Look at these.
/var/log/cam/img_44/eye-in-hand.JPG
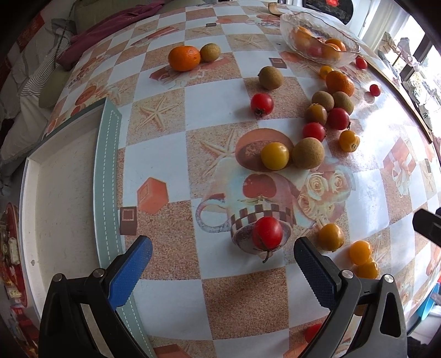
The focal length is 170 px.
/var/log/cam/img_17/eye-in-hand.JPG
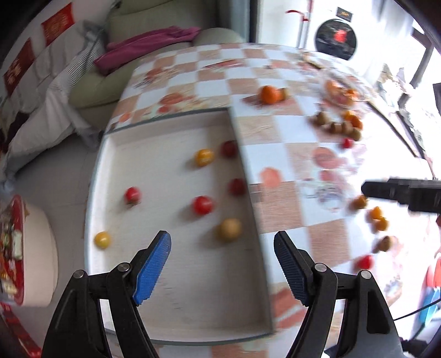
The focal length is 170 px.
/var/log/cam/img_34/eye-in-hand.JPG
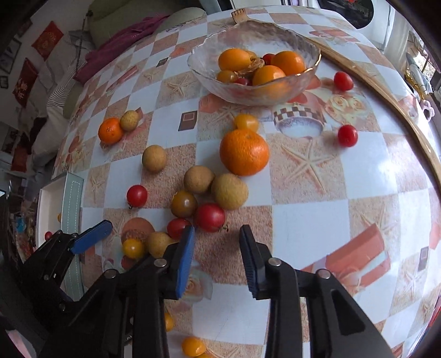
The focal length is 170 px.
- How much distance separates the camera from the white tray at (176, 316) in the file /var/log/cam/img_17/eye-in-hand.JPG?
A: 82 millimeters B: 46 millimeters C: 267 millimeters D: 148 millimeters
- D
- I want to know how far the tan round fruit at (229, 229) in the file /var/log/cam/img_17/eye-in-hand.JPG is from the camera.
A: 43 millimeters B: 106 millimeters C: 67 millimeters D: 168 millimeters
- D
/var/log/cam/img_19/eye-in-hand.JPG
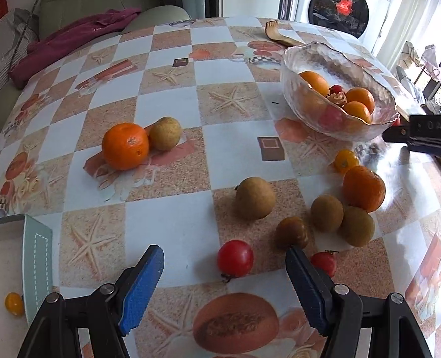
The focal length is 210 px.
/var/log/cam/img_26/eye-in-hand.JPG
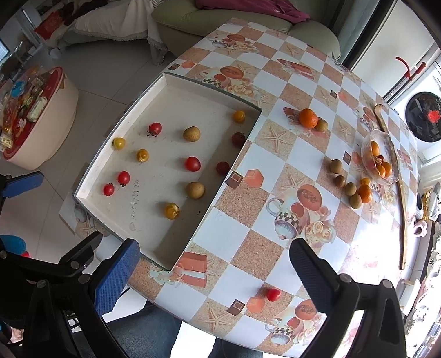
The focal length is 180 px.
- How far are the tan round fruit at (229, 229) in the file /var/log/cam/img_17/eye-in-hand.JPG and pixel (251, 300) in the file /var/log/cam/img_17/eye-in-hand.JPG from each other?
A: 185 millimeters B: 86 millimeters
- B
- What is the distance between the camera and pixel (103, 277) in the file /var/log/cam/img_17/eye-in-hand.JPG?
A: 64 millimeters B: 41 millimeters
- A
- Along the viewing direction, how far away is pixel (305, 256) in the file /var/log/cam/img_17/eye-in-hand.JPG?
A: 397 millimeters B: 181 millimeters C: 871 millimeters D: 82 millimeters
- D
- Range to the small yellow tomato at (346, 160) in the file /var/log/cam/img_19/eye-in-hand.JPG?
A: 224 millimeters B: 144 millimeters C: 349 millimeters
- B
